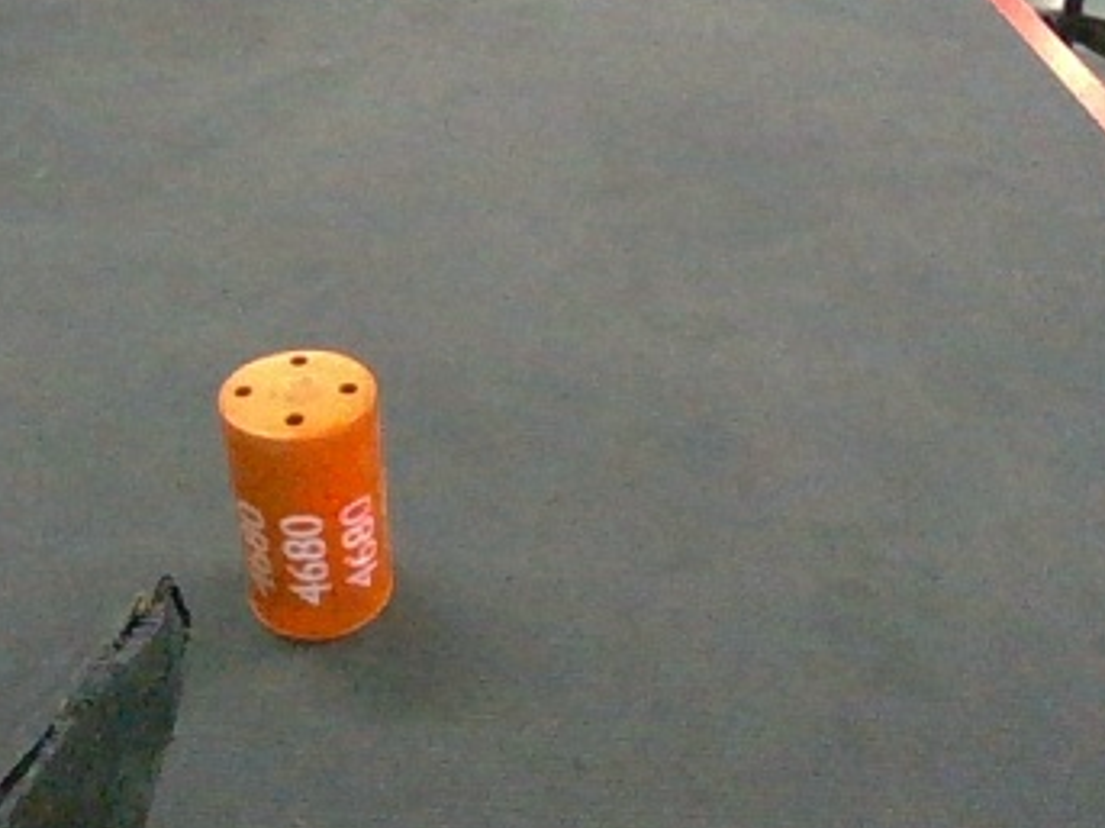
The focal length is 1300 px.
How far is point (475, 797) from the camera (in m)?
0.357
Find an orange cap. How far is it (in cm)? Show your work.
Location: (310, 494)
Edges: (293, 349), (321, 638)
Apparent size = √((321 - 293)² + (638 - 349)²) = 290 px
Physical size ≈ 9.0 cm
Distance from the camera = focal length · physical size / apparent size = 1300 · 9.0 / 290 = 40.3 cm
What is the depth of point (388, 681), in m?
0.391
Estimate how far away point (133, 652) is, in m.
0.092
